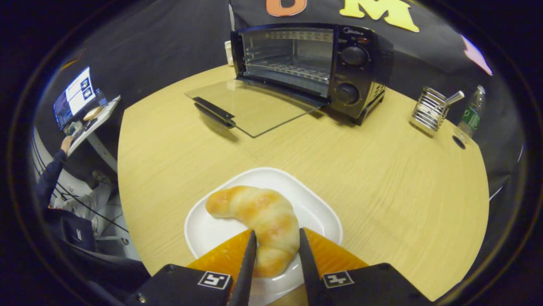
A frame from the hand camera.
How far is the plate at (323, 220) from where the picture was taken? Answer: 15.4 centimetres.
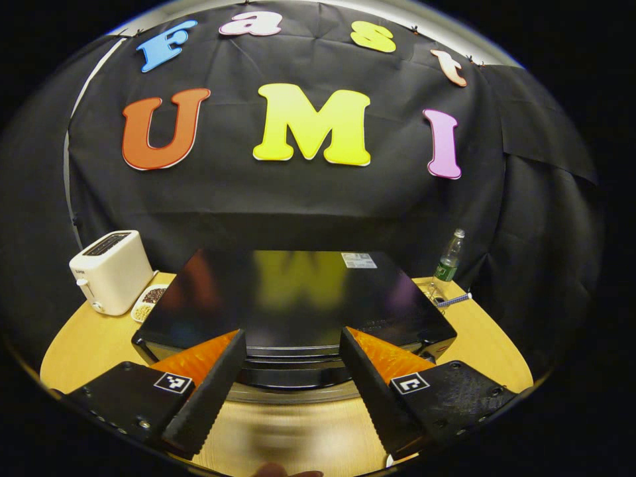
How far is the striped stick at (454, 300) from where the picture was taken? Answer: 32.6 centimetres.
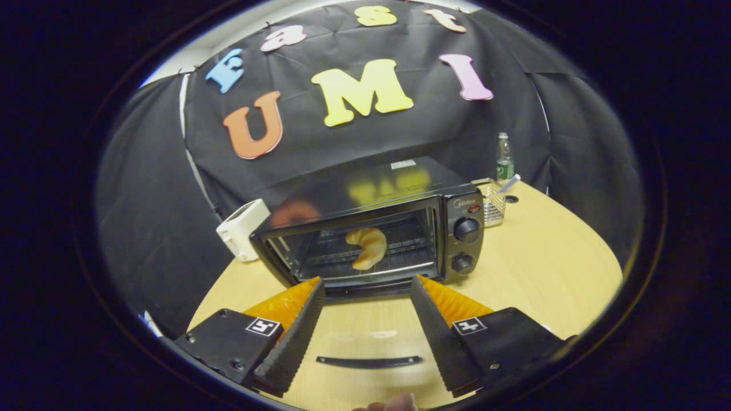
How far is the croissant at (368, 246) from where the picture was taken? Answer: 35.9 centimetres.
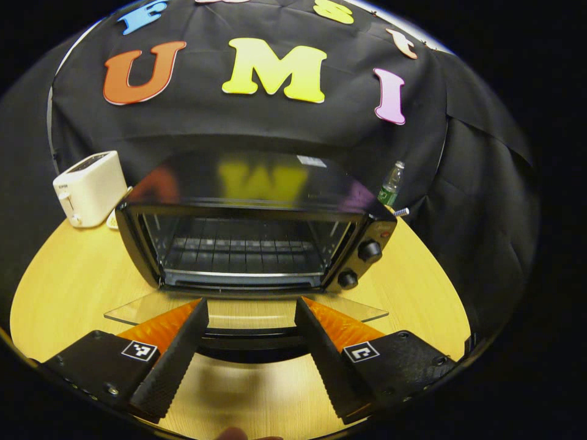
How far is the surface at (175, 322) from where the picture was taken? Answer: 9.0 centimetres.
